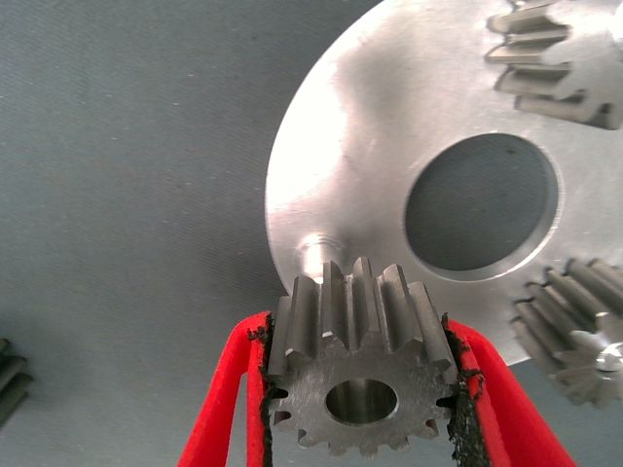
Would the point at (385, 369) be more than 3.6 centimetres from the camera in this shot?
yes
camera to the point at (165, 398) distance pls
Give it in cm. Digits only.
16.1
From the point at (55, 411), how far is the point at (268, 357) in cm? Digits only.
14.1
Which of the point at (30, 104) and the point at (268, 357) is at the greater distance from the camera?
point at (30, 104)
